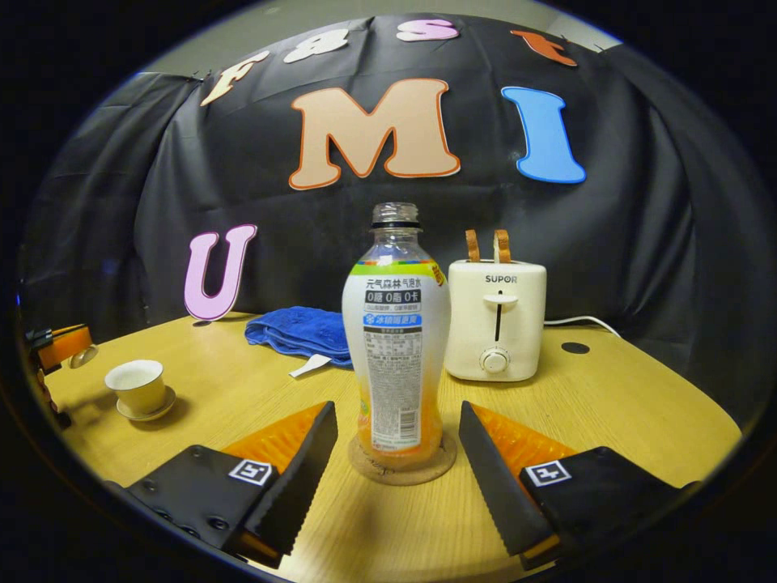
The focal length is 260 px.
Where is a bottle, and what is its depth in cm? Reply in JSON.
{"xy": [394, 290], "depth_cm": 13.0}
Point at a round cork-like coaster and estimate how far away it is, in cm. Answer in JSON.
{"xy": [376, 472], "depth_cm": 17.2}
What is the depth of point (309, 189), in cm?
54.6
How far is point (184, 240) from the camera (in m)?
0.657
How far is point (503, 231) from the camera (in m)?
0.384
